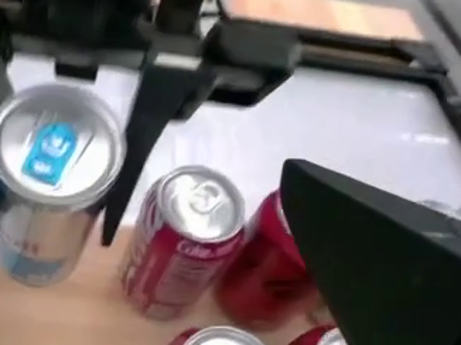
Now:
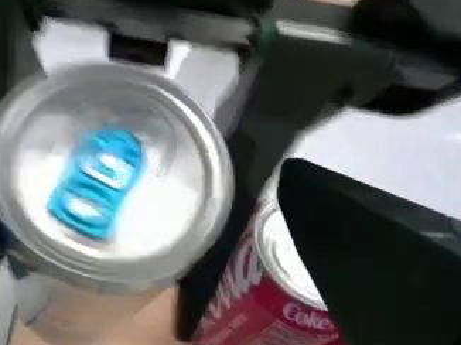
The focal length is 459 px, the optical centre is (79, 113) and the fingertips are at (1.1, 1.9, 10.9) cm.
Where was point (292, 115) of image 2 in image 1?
[161, 110]
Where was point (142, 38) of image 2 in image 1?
[75, 65]
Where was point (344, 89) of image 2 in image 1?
[189, 95]
